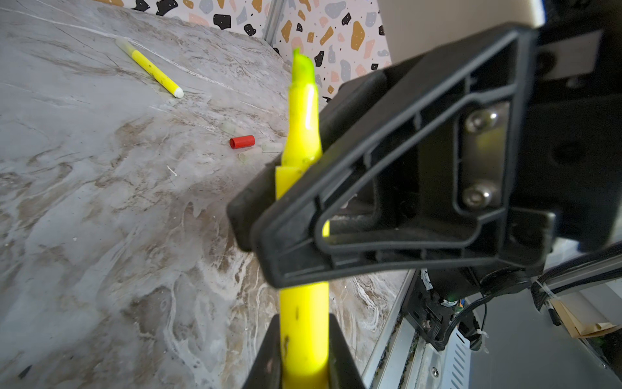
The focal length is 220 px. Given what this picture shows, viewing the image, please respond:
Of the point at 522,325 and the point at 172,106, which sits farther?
the point at 522,325

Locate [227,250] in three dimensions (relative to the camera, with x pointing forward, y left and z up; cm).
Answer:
(24.4, 8.9, -4.8)

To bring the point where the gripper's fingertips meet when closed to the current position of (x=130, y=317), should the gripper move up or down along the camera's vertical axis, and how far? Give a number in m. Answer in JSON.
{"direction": "down", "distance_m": 0.033}

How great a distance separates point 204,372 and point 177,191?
0.177 m

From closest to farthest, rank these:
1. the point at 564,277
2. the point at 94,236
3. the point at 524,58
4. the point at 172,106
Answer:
the point at 524,58, the point at 94,236, the point at 172,106, the point at 564,277

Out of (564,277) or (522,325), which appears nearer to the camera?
(522,325)

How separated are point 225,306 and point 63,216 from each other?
16.1cm

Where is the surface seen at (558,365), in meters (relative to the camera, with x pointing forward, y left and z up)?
(0.414, -0.478, -0.285)

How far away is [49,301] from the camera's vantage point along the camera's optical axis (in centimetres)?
16.0

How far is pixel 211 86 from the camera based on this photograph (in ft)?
1.353

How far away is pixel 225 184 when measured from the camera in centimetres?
29.6

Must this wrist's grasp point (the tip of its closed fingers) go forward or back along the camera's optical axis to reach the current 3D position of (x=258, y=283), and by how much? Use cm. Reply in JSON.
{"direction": "forward", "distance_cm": 14.5}

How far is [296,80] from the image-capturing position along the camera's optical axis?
6.3 centimetres

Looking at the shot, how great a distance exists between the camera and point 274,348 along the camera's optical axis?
0.062 meters

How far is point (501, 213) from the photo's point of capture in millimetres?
72

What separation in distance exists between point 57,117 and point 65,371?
9.68 inches

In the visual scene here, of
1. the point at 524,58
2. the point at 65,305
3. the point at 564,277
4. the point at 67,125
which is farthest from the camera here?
the point at 564,277

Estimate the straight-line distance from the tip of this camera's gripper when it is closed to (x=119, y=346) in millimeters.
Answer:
164

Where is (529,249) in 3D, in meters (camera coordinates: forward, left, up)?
(0.071, -0.072, -0.014)

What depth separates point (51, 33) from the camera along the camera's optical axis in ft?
1.006

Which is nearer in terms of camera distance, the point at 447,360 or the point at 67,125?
the point at 67,125

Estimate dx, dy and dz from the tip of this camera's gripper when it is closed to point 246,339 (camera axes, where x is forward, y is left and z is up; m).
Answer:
(0.110, 0.057, -0.066)

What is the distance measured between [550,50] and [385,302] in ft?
0.991

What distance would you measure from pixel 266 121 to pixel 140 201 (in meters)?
0.267

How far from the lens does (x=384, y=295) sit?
313mm

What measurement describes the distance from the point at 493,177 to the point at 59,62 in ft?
1.534

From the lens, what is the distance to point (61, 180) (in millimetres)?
208
